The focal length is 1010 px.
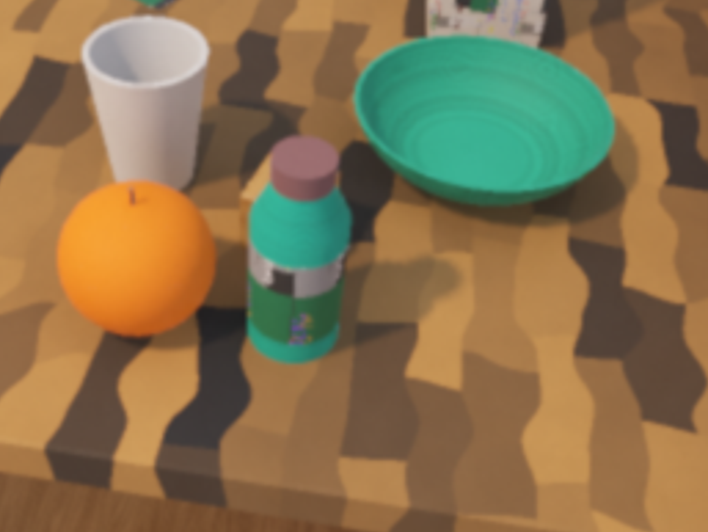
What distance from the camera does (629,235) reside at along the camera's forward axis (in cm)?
60.0

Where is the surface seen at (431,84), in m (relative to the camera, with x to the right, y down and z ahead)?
(0.049, -0.118, 0.663)

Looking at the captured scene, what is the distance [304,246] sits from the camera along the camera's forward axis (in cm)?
45.2

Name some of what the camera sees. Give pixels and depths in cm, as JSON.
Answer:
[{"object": "bowl", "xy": [483, 119], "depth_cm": 66.1}]

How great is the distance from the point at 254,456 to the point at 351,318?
0.331 feet

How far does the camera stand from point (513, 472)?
47.6 centimetres

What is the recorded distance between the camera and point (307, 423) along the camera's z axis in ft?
1.590

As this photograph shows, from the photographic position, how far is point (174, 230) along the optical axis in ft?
1.556

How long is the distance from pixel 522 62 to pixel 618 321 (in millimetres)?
199

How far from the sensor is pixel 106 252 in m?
0.463

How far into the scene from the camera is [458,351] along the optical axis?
20.69 inches

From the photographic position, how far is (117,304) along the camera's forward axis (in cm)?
46.9

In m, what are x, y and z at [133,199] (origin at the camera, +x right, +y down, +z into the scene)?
(-0.105, -0.031, 0.473)
